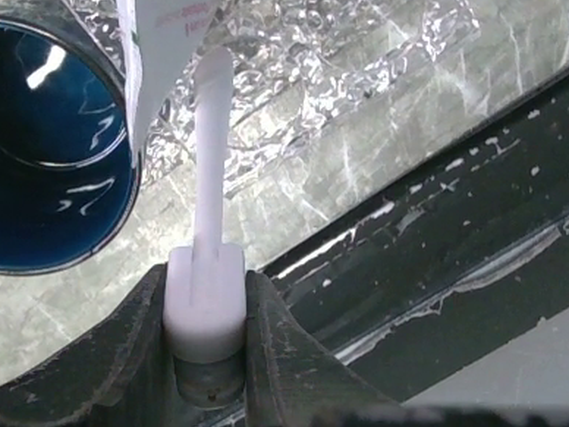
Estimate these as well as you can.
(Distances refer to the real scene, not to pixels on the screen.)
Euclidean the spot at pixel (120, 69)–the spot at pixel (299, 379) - 147 mm
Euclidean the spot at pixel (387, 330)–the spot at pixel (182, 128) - 159 mm
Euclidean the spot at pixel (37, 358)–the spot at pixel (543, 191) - 284 mm
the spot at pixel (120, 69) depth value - 201 mm
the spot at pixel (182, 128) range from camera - 288 mm
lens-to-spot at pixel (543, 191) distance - 327 mm
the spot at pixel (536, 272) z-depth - 346 mm
